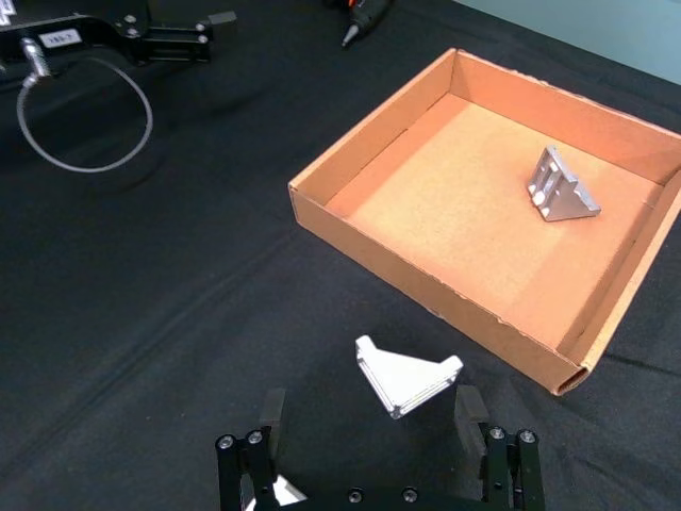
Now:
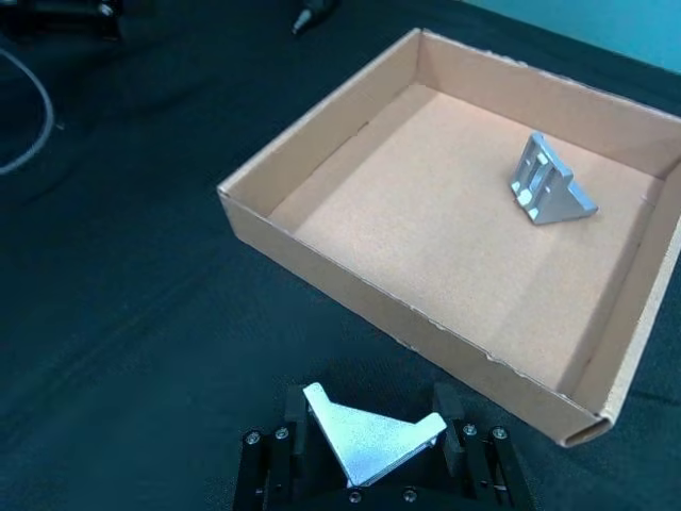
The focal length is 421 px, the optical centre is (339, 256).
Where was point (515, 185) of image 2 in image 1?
[531, 187]
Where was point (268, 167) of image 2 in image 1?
[327, 167]
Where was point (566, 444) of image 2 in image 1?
[558, 392]
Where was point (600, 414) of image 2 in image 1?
[581, 364]
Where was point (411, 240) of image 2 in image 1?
[441, 230]
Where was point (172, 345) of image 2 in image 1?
[250, 305]
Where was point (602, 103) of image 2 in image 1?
[611, 119]
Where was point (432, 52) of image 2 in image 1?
[465, 69]
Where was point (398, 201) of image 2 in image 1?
[431, 198]
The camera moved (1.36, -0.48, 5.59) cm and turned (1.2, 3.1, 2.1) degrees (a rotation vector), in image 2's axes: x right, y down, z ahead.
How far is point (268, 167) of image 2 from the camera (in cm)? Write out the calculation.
Match in image 1: (327, 167)
Lens distortion: small
Without the rotation = (327, 167) rotated by (-1.2, -3.1, -2.1) degrees = (301, 177)
Parallax in x = 301 - 268 = 33 px
Pixels from centre = 301 - 339 = -38 px
Depth = (focal length * move right - pixels from centre * move ahead) / parallax = (421 * 1.36 - (-38) * 5.59) / 33 = (572.56 - (-212.42)) / 33 = 784.98 / 33 = 23.8 cm
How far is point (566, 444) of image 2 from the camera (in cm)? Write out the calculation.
Match in image 1: (558, 392)
Lens distortion: small
Without the rotation = (558, 392) rotated by (-1.2, -3.1, -2.1) degrees = (536, 390)
Parallax in y = 390 - 444 = -54 px
Pixels from centre = 390 - 256 = 134 px
Depth = (focal length * move down - pixels from centre * move ahead) / parallax = (421 * (-0.48) - 134 * 5.59) / (-54) = (-202.08 - 749.06) / (-54) = -951.14 / (-54) = 17.6 cm
